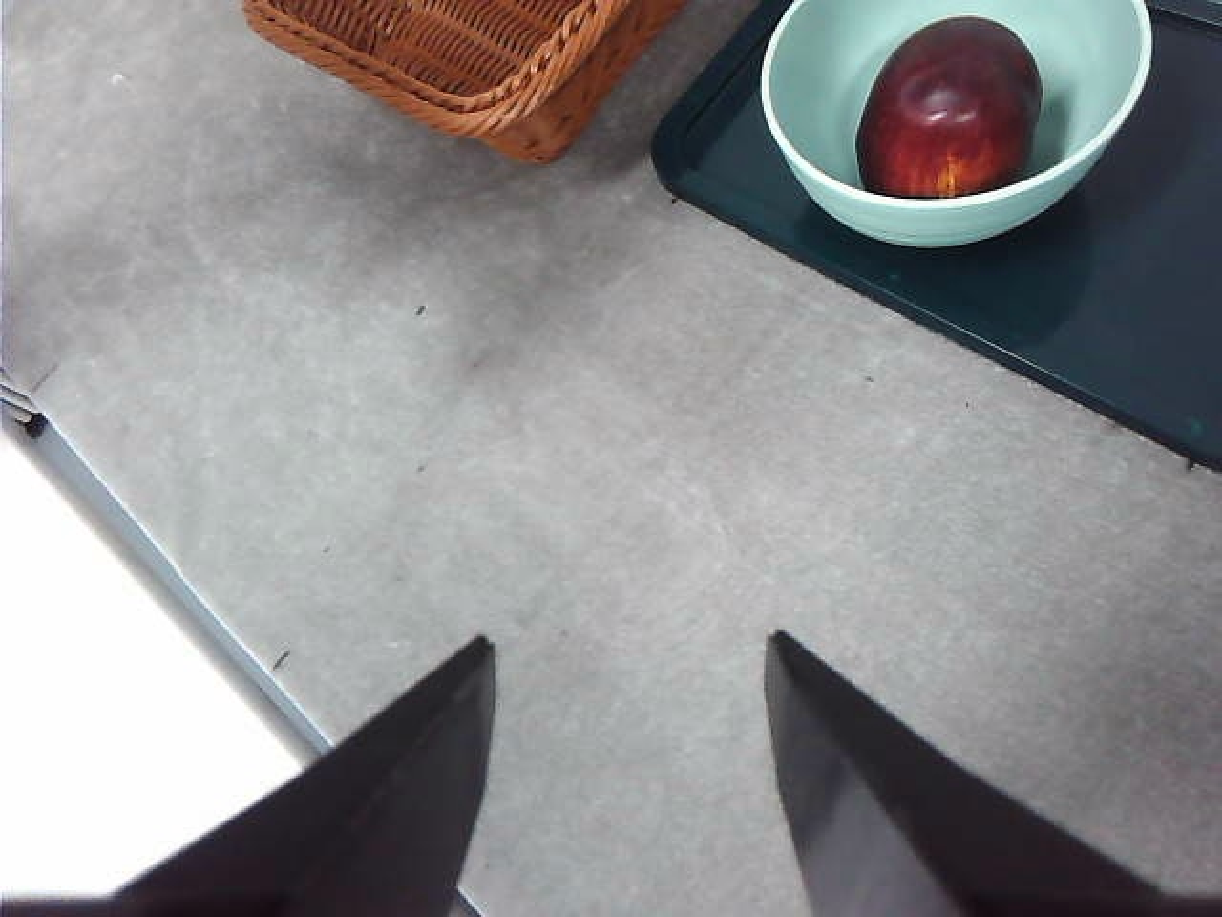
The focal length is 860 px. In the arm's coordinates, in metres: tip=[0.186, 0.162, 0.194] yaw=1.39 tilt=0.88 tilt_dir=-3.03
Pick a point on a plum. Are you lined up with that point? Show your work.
Plum: pixel (949, 107)
Going straight down, the gripper lands at: (803, 782)
Gap right in the picture ≈ 0.071 m
Gap up in the picture ≈ 0.193 m
Picture right, in the arm's axes = (cos(yaw), sin(yaw)) = (cos(1.39), sin(1.39)) = (0.180, 0.984)
Picture up, in the arm's axes = (-sin(yaw), cos(yaw)) = (-0.984, 0.180)
Move = gap right × picture right + gap up × picture up = 0.071 × (0.180, 0.984) + 0.193 × (-0.984, 0.180) = (-0.177, 0.105) m
New position = tip + move = (0.186, 0.162) + (-0.177, 0.105) = (0.009, 0.267) m
Distance to move = √((-0.177)² + 0.105²) = 0.206 m
Lined up (within 0.02 m)? 0.206 ≥ 0.02, so no
